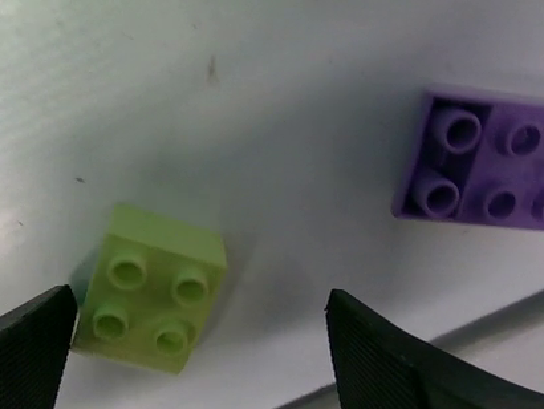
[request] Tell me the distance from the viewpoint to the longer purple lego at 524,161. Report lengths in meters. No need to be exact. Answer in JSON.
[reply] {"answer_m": 0.13}
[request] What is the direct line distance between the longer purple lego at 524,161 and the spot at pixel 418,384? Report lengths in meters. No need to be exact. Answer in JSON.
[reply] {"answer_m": 0.07}
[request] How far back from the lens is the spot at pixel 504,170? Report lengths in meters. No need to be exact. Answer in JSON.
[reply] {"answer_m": 0.13}
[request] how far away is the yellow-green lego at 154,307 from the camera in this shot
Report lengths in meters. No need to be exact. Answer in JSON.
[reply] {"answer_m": 0.13}
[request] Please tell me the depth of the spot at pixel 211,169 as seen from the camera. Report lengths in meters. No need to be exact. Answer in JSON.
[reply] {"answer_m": 0.14}
